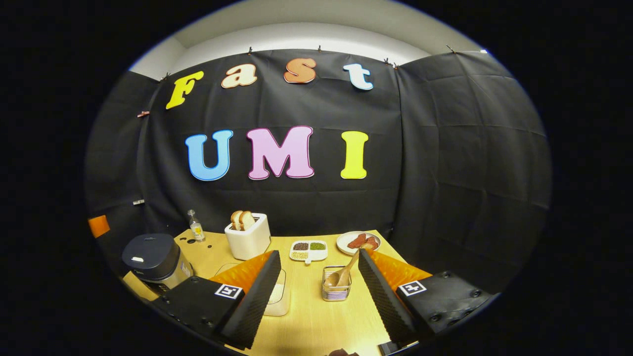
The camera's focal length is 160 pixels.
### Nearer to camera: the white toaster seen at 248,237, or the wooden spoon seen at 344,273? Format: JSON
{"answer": "wooden spoon"}

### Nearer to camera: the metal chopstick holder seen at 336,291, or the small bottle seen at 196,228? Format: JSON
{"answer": "metal chopstick holder"}

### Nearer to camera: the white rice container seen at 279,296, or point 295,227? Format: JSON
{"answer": "white rice container seen at 279,296"}

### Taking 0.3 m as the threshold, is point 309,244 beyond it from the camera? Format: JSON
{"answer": true}

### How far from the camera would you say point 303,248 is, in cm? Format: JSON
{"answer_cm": 62.2}

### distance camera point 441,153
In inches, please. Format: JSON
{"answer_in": 28.1}

